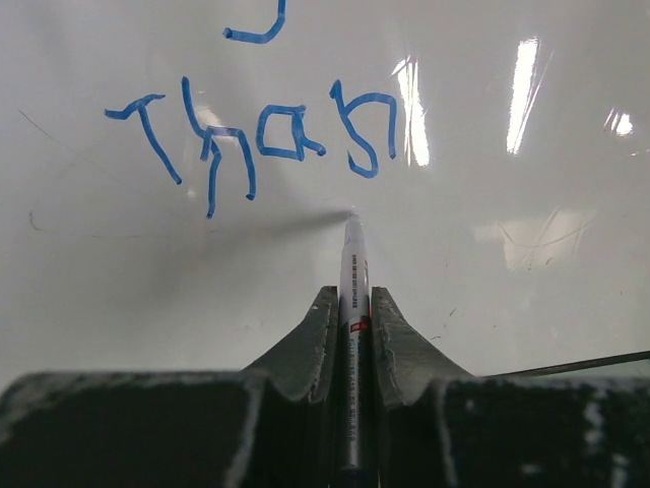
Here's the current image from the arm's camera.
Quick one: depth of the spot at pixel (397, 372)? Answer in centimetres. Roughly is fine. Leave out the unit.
8

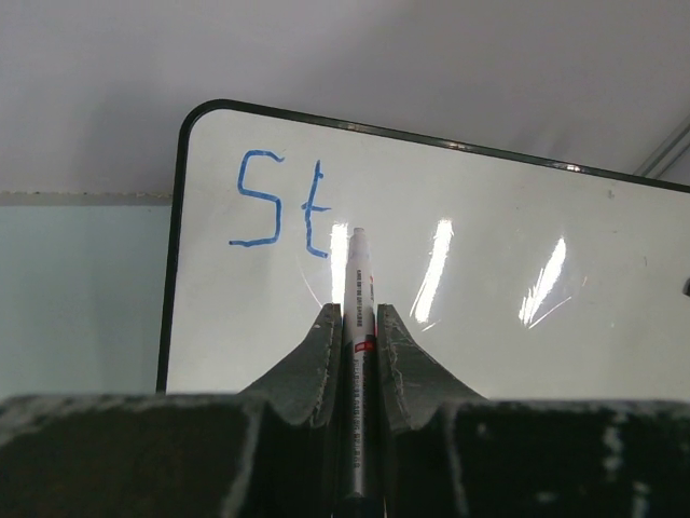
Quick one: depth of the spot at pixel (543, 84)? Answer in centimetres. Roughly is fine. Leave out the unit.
58

